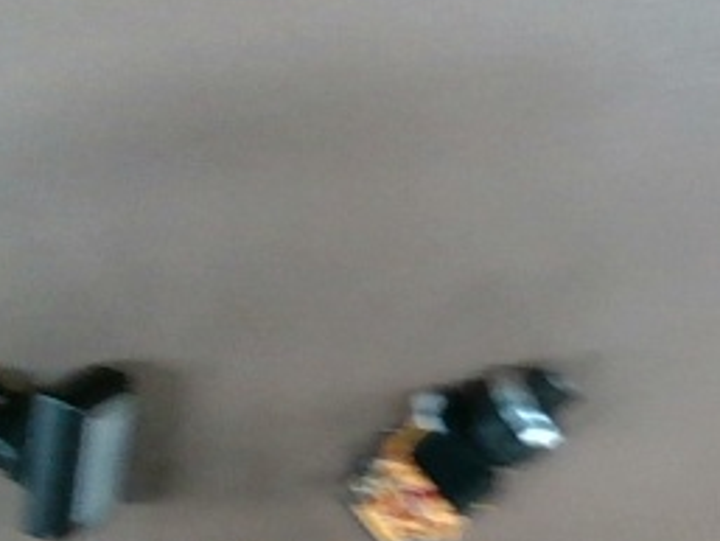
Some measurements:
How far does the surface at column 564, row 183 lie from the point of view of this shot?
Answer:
The scene depth at the surface at column 564, row 183 is 13.4 inches.
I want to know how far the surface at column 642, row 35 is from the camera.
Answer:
From the lens, the surface at column 642, row 35 is about 12.9 inches away.
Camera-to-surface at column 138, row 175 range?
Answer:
The distance from the camera to the surface at column 138, row 175 is 14.1 inches.
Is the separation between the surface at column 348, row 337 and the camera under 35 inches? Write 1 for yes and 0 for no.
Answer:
1
